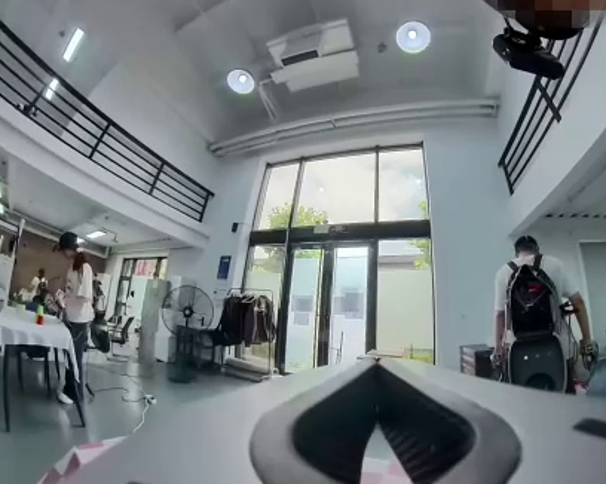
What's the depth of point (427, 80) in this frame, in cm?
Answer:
Looks like 343 centimeters.
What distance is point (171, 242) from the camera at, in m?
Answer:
5.11 meters, roughly.
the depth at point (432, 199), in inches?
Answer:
Close to 119 inches.
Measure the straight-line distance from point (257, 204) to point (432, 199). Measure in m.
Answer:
About 3.51 meters apart.
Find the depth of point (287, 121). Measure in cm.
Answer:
Its depth is about 481 centimeters.
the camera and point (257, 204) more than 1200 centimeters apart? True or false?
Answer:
False
